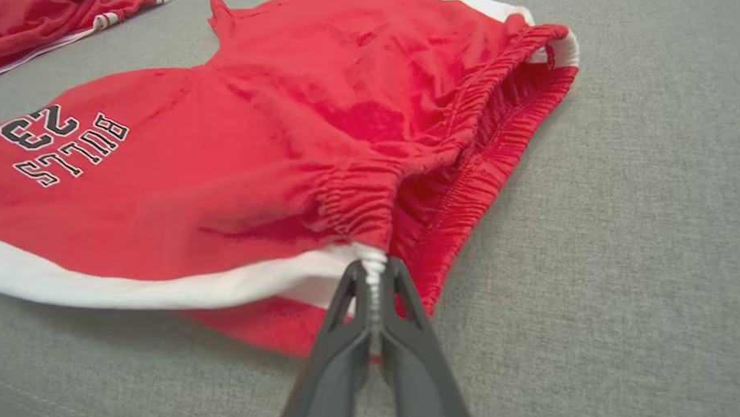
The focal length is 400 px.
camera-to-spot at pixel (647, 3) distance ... 28 cm
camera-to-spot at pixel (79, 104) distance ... 24 cm
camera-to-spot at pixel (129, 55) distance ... 34 cm
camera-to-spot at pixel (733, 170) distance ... 17 cm
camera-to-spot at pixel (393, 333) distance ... 7 cm
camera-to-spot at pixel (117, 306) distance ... 14 cm
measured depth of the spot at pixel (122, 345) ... 17 cm
